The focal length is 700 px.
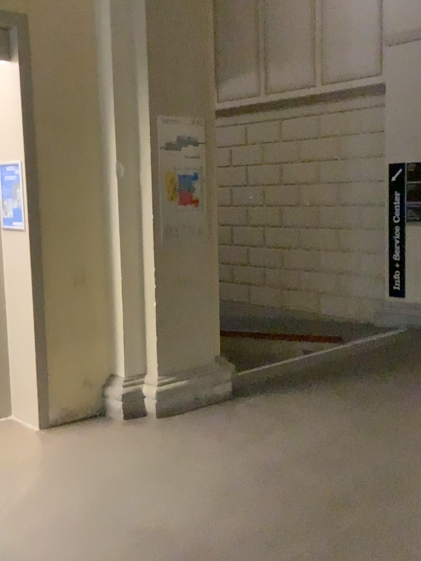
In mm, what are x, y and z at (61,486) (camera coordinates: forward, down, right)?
(3777, 1091, -788)

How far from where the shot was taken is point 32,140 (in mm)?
4569

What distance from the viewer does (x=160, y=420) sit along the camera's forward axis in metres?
4.82

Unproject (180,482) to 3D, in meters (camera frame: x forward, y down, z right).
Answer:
(3.76, 1.07, -0.16)

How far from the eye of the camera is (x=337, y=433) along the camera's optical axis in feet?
14.4

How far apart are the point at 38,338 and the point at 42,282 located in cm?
38

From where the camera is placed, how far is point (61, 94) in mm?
4671

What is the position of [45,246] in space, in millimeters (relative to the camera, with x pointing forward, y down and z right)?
(4663, -227, -1086)

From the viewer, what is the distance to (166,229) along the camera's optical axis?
4.92 m

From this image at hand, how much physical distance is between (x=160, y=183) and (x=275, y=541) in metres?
2.60

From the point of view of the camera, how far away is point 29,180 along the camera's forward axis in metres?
4.61

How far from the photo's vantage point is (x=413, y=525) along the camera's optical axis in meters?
3.21

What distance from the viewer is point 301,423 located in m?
4.57

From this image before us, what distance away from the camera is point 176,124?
4.97 metres
